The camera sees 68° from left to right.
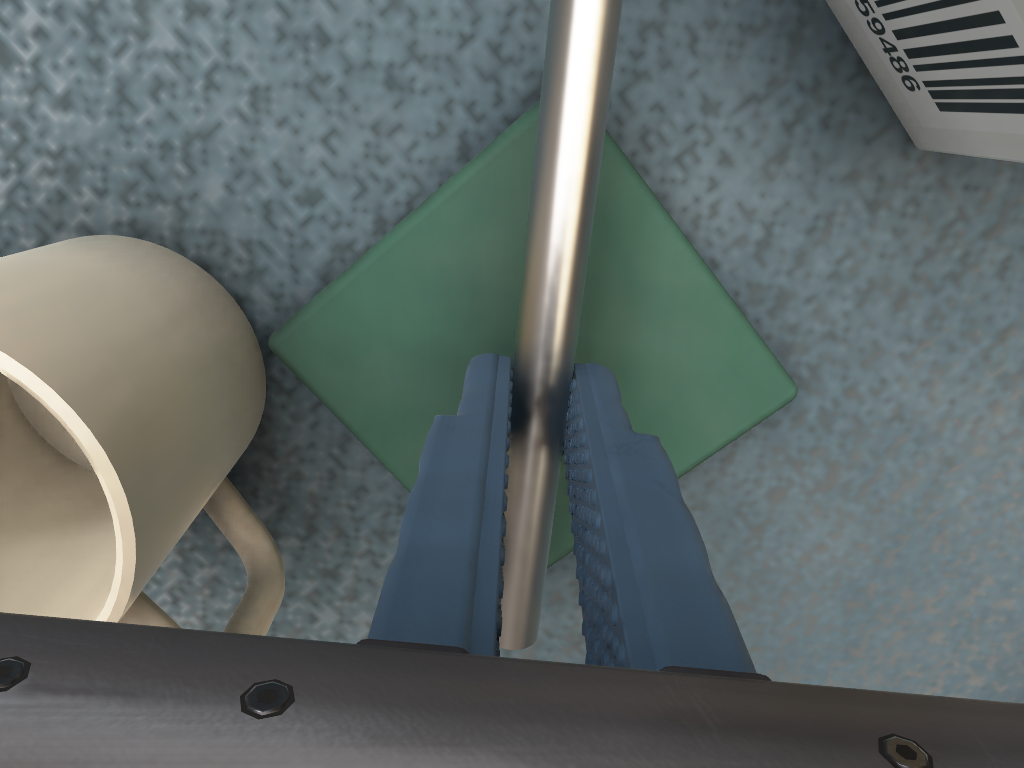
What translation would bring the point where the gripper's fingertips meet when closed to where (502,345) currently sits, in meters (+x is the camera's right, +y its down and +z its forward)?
(-0.010, -0.016, 0.024)

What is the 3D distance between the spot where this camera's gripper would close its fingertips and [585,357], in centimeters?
3.2

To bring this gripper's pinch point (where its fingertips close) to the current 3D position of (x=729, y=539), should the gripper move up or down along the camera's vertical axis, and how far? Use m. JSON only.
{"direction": "down", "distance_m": 0.050}

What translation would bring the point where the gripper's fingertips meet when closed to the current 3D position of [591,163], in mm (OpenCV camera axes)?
(11, -55, -33)

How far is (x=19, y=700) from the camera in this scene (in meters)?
0.066

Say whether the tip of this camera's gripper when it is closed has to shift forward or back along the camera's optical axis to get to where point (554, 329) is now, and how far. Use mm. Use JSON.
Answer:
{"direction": "back", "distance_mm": 21}

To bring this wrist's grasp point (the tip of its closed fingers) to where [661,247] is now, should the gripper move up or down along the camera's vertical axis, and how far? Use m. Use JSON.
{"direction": "up", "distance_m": 0.044}

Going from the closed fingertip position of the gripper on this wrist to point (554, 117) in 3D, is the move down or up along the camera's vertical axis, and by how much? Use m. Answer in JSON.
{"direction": "up", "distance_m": 0.065}

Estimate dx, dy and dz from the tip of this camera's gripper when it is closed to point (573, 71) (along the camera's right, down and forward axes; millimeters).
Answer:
(6, -73, -41)

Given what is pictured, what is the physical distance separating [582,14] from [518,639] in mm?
164

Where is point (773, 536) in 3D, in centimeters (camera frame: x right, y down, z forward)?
(9.0, 5.3, 26.3)

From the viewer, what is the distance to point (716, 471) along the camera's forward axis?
25.5 cm

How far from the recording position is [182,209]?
0.745 ft

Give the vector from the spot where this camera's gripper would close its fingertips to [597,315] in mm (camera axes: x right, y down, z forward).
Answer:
(19, -25, 20)

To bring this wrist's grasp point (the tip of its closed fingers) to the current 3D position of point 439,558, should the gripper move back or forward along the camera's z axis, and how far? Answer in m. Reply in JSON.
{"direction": "back", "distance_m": 0.097}

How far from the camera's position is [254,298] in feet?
0.776

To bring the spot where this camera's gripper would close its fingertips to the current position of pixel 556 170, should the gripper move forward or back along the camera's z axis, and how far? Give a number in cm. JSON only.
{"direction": "back", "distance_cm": 3.4}

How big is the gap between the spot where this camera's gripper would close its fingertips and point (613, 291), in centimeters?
4.3
